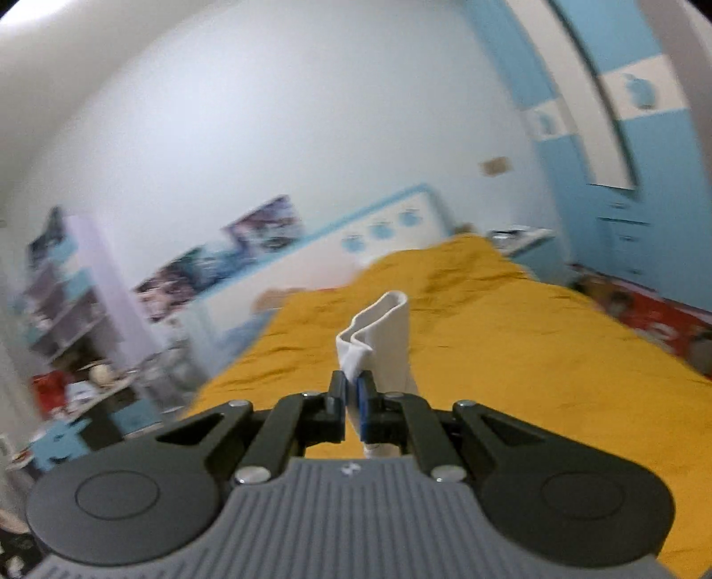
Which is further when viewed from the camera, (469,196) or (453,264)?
(469,196)

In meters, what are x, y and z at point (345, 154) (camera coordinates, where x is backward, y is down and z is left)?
(-1.781, -0.835, 0.041)

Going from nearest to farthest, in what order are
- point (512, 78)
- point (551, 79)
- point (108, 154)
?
point (551, 79), point (512, 78), point (108, 154)

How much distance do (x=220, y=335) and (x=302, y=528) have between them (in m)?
2.188

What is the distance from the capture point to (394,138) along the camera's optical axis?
1744mm

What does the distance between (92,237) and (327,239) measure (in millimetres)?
1727

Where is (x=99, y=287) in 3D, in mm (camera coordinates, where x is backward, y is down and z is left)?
(-1769, -87, 1704)

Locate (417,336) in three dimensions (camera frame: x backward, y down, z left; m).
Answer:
(-1.083, 0.117, -0.212)

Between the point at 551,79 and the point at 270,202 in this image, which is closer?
the point at 551,79

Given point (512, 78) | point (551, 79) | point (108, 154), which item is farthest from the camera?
point (108, 154)

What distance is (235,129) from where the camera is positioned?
1.743 meters

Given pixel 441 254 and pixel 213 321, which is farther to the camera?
pixel 213 321

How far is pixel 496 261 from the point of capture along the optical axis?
4.375ft

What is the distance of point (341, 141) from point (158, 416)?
2.051 metres

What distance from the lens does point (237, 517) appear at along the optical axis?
0.045 metres

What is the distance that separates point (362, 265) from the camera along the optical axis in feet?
6.152

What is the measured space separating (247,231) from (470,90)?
1621 mm

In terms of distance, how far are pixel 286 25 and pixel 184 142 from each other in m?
0.999

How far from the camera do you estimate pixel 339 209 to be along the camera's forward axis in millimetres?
1873

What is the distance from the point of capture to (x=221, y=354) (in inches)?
61.53

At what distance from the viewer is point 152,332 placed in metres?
2.135

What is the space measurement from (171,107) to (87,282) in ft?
4.229

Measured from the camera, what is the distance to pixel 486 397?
64.5 cm
